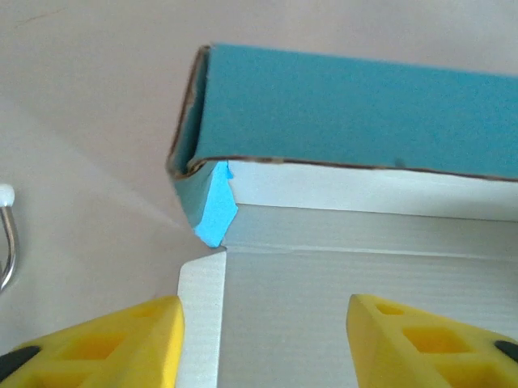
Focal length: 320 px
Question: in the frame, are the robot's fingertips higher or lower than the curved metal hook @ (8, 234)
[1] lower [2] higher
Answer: 1

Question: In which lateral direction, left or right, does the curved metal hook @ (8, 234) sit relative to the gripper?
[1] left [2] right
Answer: 1

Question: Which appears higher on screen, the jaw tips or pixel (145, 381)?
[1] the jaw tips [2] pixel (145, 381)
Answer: 1

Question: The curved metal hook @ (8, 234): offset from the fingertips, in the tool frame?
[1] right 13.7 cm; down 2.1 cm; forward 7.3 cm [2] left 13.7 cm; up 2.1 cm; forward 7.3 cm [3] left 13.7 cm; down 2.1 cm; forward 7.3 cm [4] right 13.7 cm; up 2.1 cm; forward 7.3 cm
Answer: 3

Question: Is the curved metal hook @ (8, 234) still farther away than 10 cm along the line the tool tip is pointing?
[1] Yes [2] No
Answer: 2

